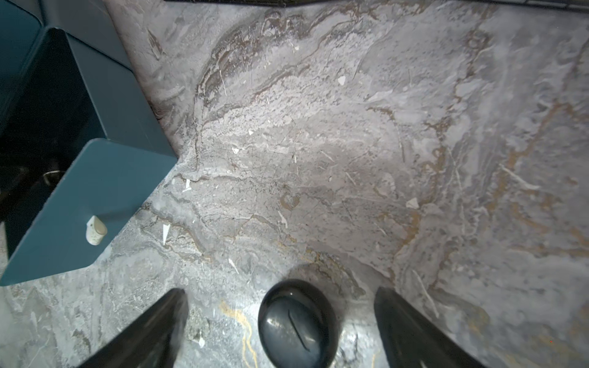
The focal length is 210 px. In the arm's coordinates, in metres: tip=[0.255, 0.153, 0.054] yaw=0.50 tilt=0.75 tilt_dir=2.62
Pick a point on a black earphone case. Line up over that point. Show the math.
Black earphone case: pixel (298, 323)
Going straight down, the gripper lands at: (314, 274)
Gap right in the image ≈ -0.003 m
Gap up in the image ≈ -0.021 m
Image right, in the arm's axes = (cos(yaw), sin(yaw)) = (cos(0.50), sin(0.50)) = (0.878, 0.479)
Image up, in the arm's axes = (-sin(yaw), cos(yaw)) = (-0.479, 0.878)
Move = gap right × image right + gap up × image up = -0.003 × (0.878, 0.479) + (-0.021) × (-0.479, 0.878) = (0.007, -0.020) m
Goal = tip + move = (0.255, 0.153) + (0.007, -0.020) = (0.262, 0.133) m
Distance to move = √(0.007² + (-0.020)²) = 0.021 m
Lined up to begin with (within 0.02 m)? 0.021 ≥ 0.02, so no
